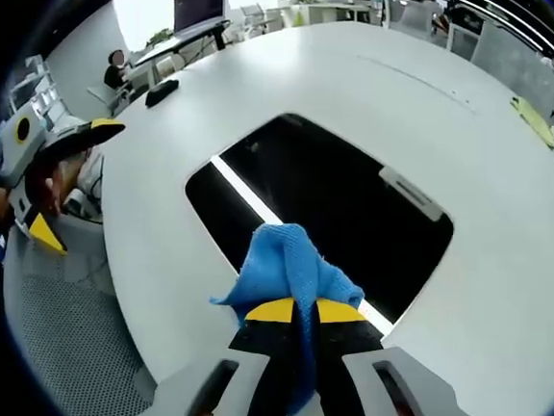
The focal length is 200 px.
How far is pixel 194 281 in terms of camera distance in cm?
15.4

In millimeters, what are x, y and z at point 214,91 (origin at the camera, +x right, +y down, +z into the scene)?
(-122, -218, 327)

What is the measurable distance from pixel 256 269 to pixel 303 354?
0.058 meters

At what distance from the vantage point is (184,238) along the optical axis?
177 millimetres

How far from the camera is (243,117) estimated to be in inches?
10.15

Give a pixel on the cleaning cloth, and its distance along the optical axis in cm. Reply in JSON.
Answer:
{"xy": [289, 268], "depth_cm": 11.7}

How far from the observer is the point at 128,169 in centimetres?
26.1

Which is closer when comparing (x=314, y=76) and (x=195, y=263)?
(x=195, y=263)

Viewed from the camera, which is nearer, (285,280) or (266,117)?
(285,280)

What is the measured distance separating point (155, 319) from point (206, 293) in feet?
0.212

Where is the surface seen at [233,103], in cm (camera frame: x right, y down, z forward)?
(-7.2, -16.3, 28.5)

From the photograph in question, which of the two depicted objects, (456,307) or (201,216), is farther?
(201,216)

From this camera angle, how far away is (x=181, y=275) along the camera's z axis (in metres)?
0.159

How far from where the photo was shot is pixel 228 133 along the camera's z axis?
0.800 ft

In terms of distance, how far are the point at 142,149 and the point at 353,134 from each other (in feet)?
1.057

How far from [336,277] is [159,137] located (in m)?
0.331

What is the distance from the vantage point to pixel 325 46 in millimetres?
398

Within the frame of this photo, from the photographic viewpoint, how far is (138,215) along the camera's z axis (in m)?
0.206

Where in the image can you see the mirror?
(332,199)

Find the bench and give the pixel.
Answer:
(476, 253)
